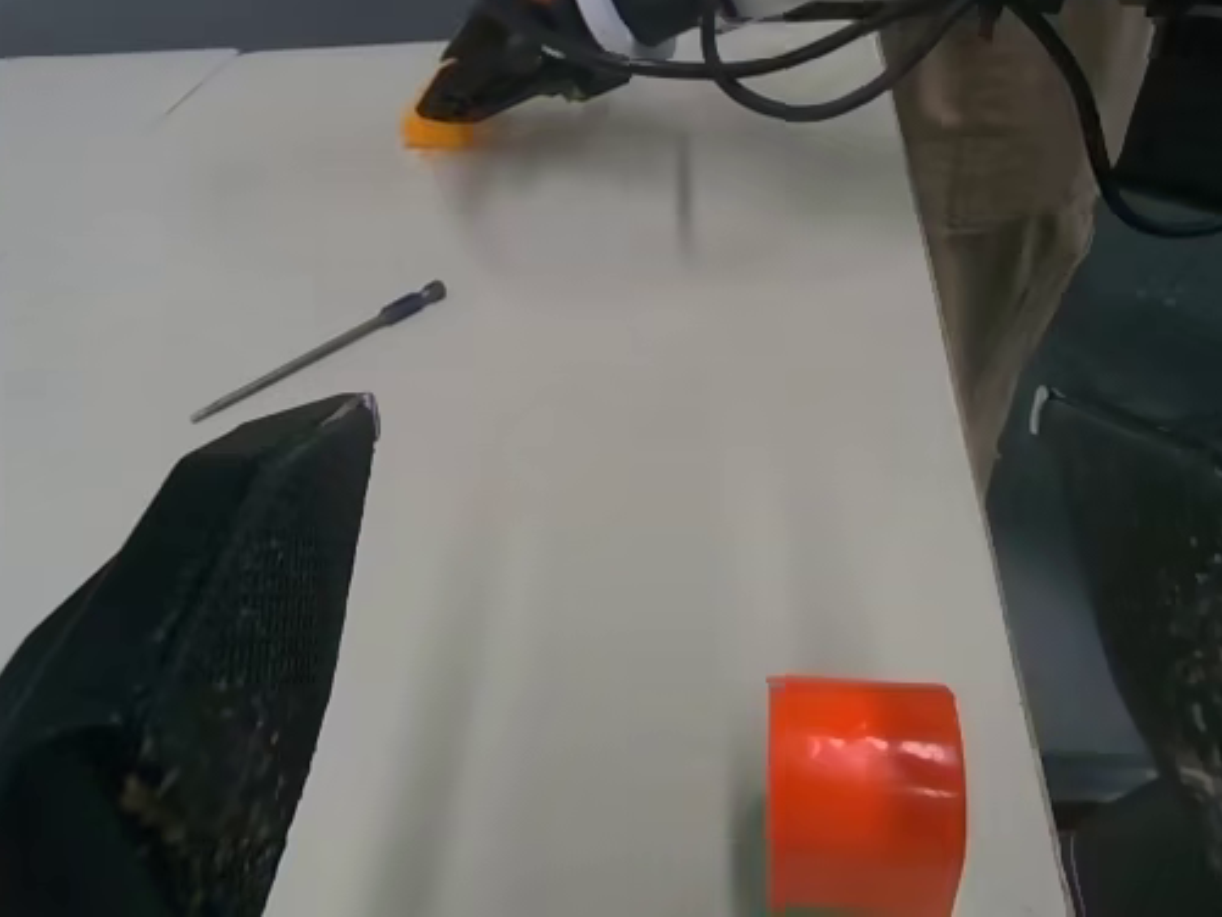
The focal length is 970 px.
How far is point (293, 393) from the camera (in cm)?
32.4
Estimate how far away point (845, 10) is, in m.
0.444
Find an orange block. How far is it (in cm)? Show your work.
Location: (864, 808)
Endpoints: (769, 794), (964, 799)
Size in pixels = √((964 - 769)² + (799 - 794)²) = 195 px
Real size ≈ 3.0 cm
Depth = focal length · real size / size in pixels = 970 · 3.0 / 195 = 14.9 cm
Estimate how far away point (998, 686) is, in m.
0.214
